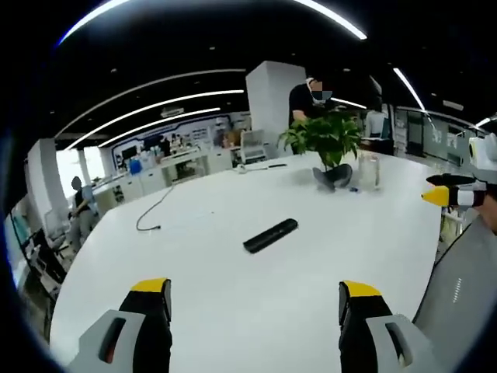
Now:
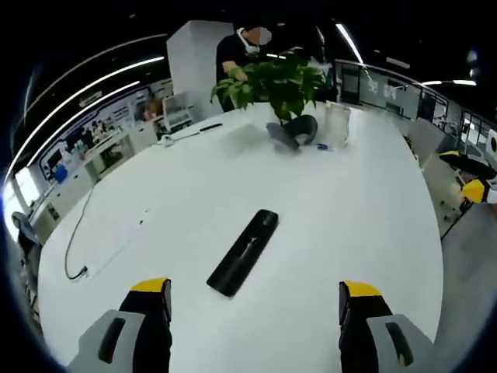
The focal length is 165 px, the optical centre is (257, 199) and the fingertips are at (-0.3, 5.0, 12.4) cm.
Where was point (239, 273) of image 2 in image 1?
[264, 243]
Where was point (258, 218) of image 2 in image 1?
[287, 222]
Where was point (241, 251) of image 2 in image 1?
[271, 233]
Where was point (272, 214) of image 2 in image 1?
[295, 223]
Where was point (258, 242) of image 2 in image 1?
[282, 233]
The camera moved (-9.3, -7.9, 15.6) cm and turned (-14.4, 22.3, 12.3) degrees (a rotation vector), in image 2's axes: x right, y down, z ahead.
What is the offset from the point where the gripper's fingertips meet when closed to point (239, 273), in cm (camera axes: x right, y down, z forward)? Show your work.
Same point in image 1: (264, 243)
Lens distortion: small
Without the rotation = (264, 243) rotated by (14.4, -22.3, -12.3) degrees = (204, 206)
Disparity in y = 206 - 273 = -67 px
Pixels from centre = 206 - 199 = 7 px
Depth = (focal length * move down - pixels from centre * move ahead) / disparity = (165 * (-7.9) - 7 * 15.6) / (-67) = (-1303.5 - 109.2) / (-67) = -1412.7 / (-67) = 21.1 cm
Right of the camera ≈ -2.4 cm
Down from the camera ≈ 10.2 cm
Offset = (right, down, depth) - fingertips = (-2.4, 10.2, 21.1) - (-0.3, 5.0, 12.4) = (-2.1, 5.2, 8.7) cm
Is that point where the fingertips would close? no
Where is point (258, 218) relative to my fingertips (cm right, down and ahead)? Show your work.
Same point in image 1: (287, 222)
Lens distortion: small
Without the rotation = (287, 222) rotated by (14.4, -22.3, -12.3) degrees = (222, 180)
Disparity in y = 180 - 218 = -38 px
Pixels from centre = 180 - 199 = -19 px
Depth = (focal length * move down - pixels from centre * move ahead) / disparity = (165 * (-7.9) - (-19) * 15.6) / (-38) = (-1303.5 - (-296.4)) / (-38) = -1007.1 / (-38) = 26.5 cm
Right of the camera = (x - centre x) * depth / focal length = (258 - 257) * 26.5 / 165 = 0.2 cm
Down from the camera = (y - centre y) * depth / focal length = (218 - 199) * 26.5 / 165 = 3.1 cm
Offset = (right, down, depth) - fingertips = (0.2, 3.1, 26.5) - (-0.3, 5.0, 12.4) = (0.5, -1.9, 14.1) cm
Is that point where the fingertips would close? no
